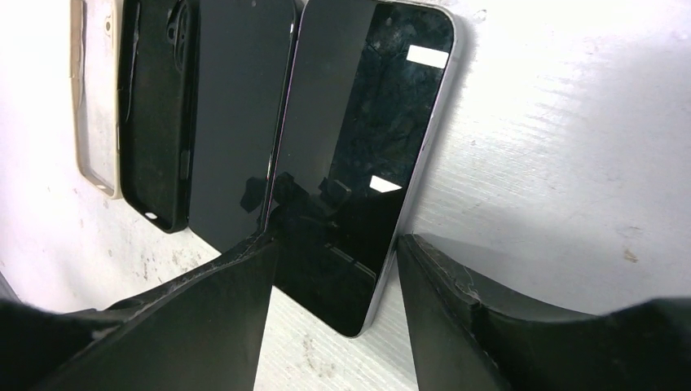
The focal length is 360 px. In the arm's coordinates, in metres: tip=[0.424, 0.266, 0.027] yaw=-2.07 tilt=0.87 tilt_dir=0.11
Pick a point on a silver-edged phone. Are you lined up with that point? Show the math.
Silver-edged phone: at (358, 147)
Where the gripper would land if lowered straight down: (348, 232)
Offset right in the image ≈ 0.006 m
Offset up in the image ≈ 0.037 m
Image right, in the arm's axes = (cos(yaw), sin(yaw)) = (cos(-2.07), sin(-2.07)) = (-0.479, -0.878)
Image up, in the arm's axes = (-sin(yaw), cos(yaw)) = (0.878, -0.479)
Move = offset right × image right + offset up × image up = 0.006 × (-0.479, -0.878) + 0.037 × (0.878, -0.479) = (0.030, -0.023) m
Goal = tip + move = (0.424, 0.266) + (0.030, -0.023) = (0.454, 0.243) m
Distance to move = √(0.030² + (-0.023)²) = 0.038 m
Lined up (within 0.02 m)? 0.038 ≥ 0.02, so no
